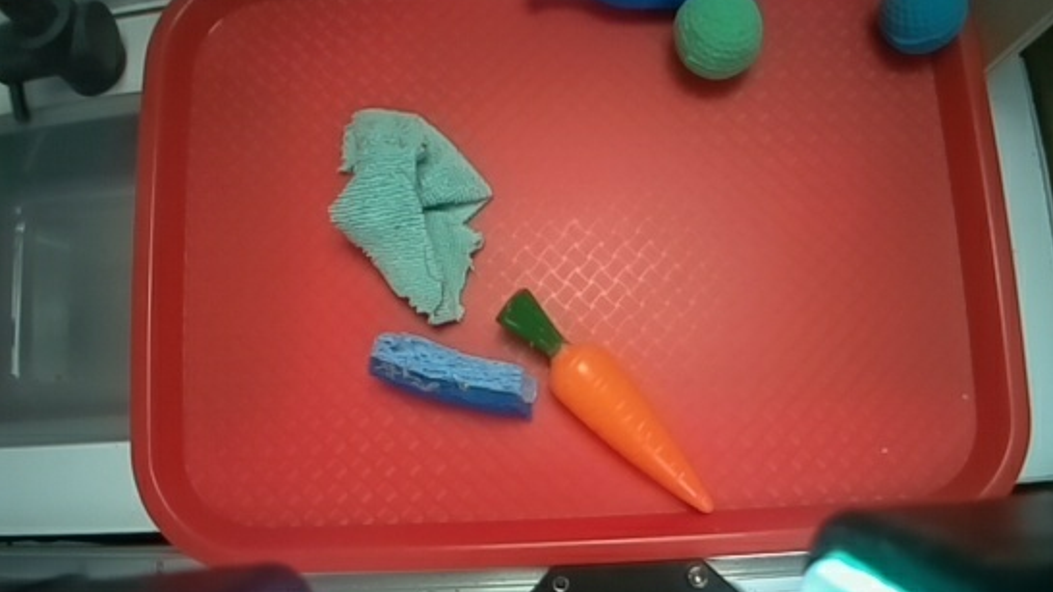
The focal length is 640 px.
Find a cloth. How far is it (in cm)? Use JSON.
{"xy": [407, 207], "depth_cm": 27.8}
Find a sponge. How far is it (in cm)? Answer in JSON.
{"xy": [450, 376], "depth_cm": 27.1}
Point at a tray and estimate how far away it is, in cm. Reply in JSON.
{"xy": [822, 294], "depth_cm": 29.2}
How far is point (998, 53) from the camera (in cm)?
27.9
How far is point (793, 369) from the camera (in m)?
0.289
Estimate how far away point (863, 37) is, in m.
0.300
